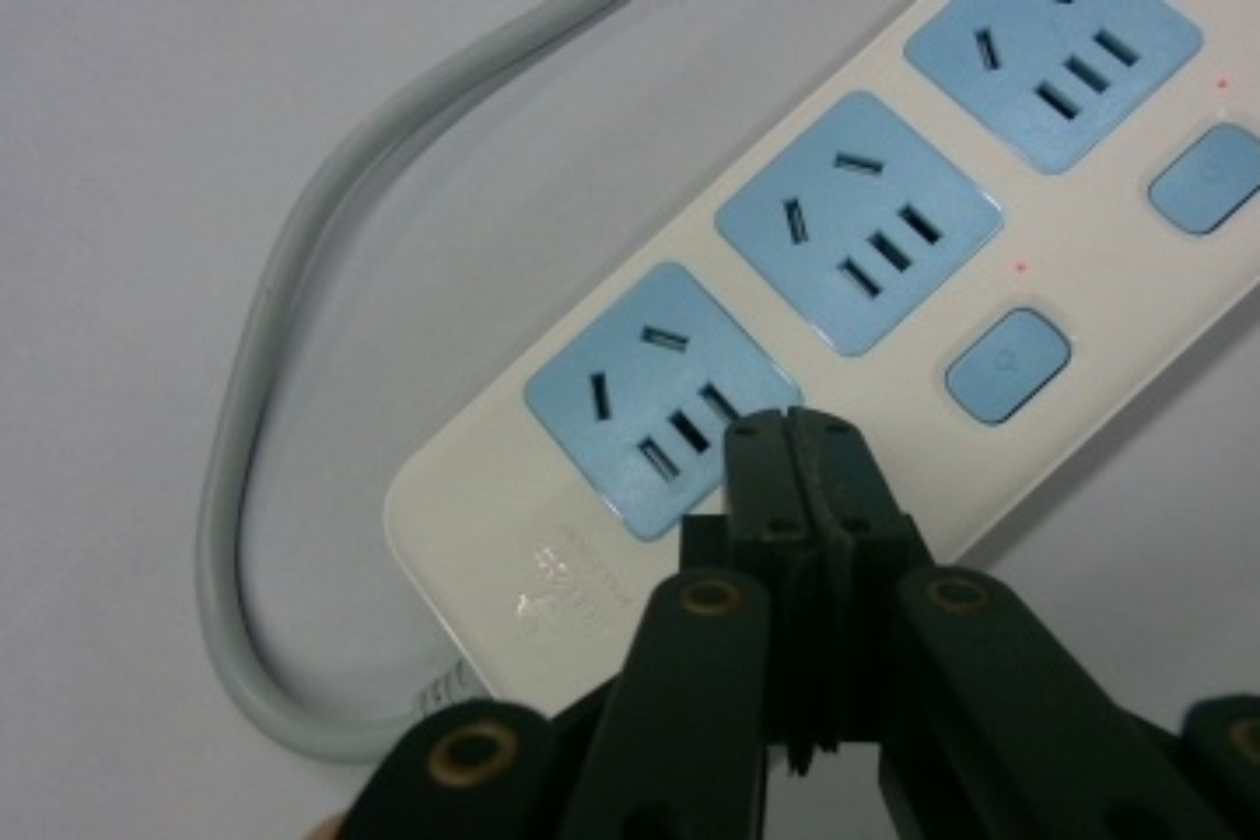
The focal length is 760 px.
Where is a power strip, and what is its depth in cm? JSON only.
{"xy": [950, 267], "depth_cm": 11.6}
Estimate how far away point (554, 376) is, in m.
0.12
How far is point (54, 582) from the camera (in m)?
0.17
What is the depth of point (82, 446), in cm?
17.2
